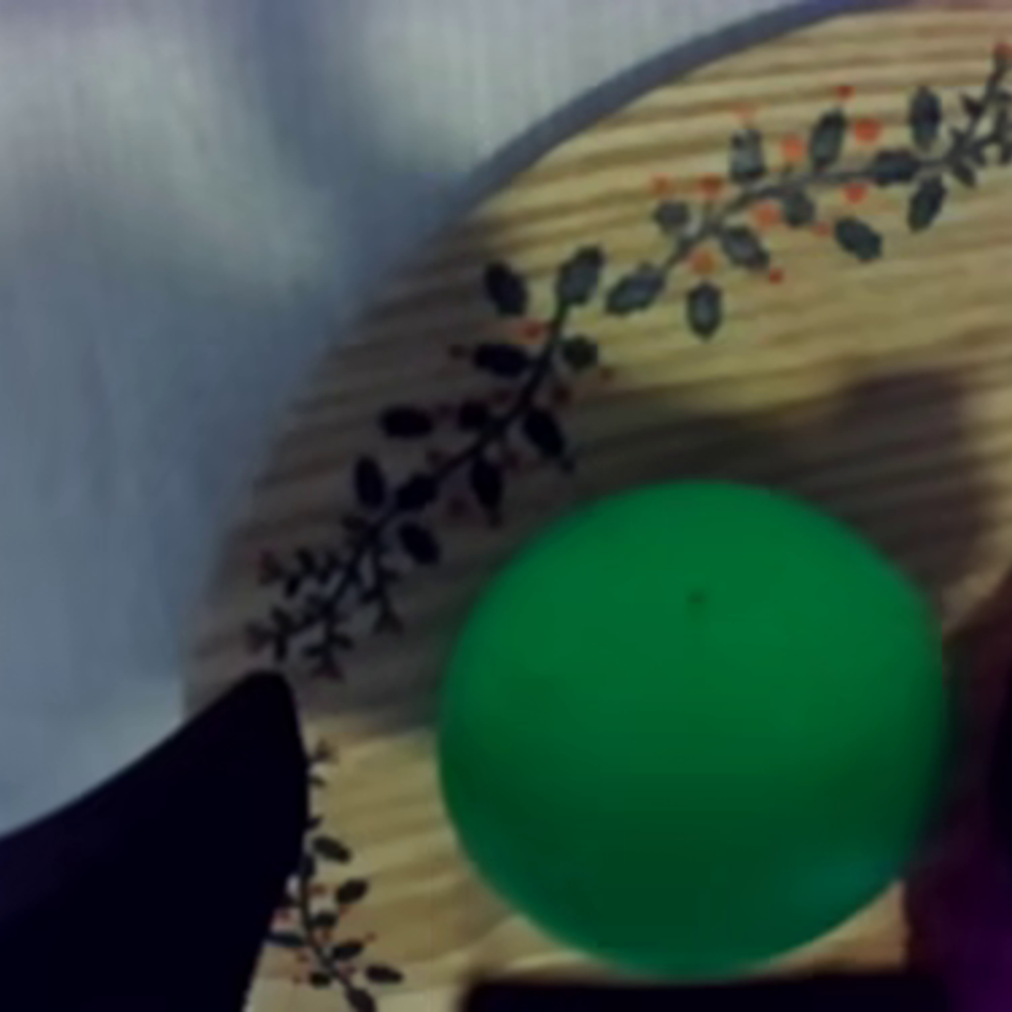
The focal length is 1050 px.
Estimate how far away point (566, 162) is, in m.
0.138
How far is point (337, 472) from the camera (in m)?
0.155
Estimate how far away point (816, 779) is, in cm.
12.7
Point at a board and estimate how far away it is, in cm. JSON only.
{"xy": [814, 351], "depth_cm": 15.4}
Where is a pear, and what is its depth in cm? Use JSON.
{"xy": [693, 719], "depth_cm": 12.7}
